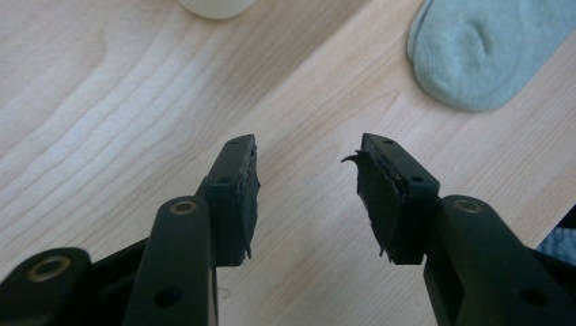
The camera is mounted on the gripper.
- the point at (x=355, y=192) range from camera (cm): 16.5
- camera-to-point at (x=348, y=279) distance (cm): 16.3
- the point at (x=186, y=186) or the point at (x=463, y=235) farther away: point at (x=186, y=186)
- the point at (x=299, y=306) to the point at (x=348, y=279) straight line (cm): 3.1
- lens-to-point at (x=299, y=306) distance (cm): 16.1
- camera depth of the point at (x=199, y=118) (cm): 16.0
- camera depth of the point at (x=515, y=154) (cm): 17.4
